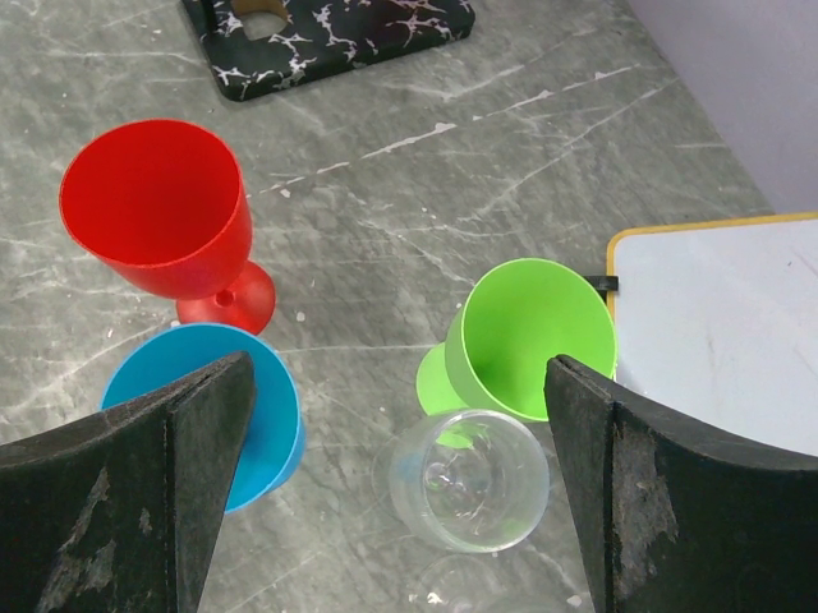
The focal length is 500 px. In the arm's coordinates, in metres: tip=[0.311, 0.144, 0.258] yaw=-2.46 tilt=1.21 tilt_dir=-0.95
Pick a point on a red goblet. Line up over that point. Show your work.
Red goblet: pixel (151, 194)
Going straight down, the gripper lands at: (362, 426)
Error right in the image ~ -0.132 m
Error up in the image ~ 0.117 m
Image right, in the arm's axes = (cos(yaw), sin(yaw)) = (cos(-2.46), sin(-2.46)) = (-0.777, -0.630)
Image up, in the arm's axes = (-sin(yaw), cos(yaw)) = (0.630, -0.777)
Move = error right * image right + error up * image up = -0.132 * (-0.777, -0.630) + 0.117 * (0.630, -0.777) = (0.176, -0.008) m
Target = tip + move = (0.311, 0.144) + (0.176, -0.008) = (0.487, 0.136) m
Distance to move = sqrt(0.176**2 + (-0.008)**2) = 0.176 m
Lined up before the move (within 0.02 m)? 0.176 >= 0.02, so no
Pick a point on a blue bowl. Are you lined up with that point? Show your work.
Blue bowl: pixel (188, 348)
Going straight down, the gripper lands at: (362, 426)
Error right in the image ~ -0.092 m
Error up in the image ~ 0.023 m
Image right, in the arm's axes = (cos(yaw), sin(yaw)) = (cos(-2.46), sin(-2.46)) = (-0.777, -0.630)
Image up, in the arm's axes = (-sin(yaw), cos(yaw)) = (0.630, -0.777)
Move = error right * image right + error up * image up = -0.092 * (-0.777, -0.630) + 0.023 * (0.630, -0.777) = (0.086, 0.040) m
Target = tip + move = (0.311, 0.144) + (0.086, 0.040) = (0.397, 0.184) m
Distance to move = sqrt(0.086**2 + 0.040**2) = 0.095 m
Lined up (within 0.02 m)? 0.095 >= 0.02, so no
